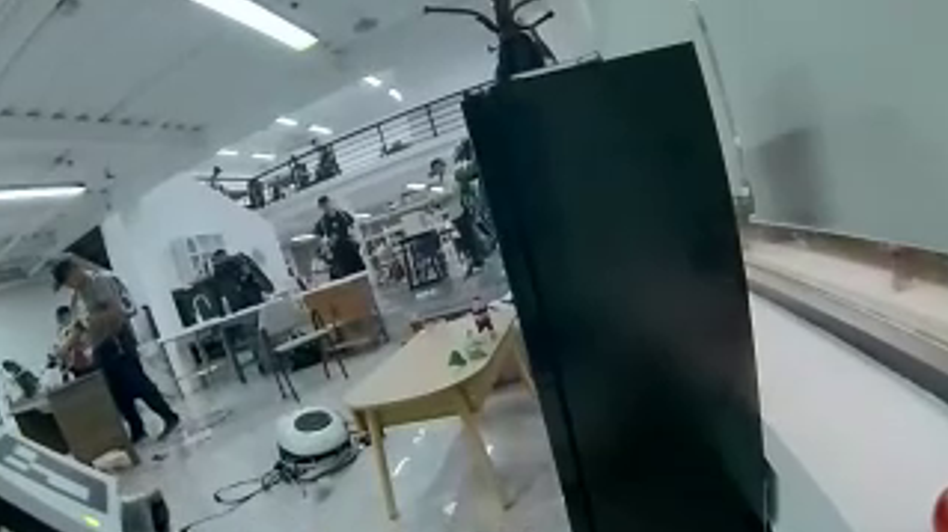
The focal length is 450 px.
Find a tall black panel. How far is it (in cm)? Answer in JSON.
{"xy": [622, 310], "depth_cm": 76.2}
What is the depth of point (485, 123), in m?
0.707
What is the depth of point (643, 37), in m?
1.623
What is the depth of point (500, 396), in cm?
235.0
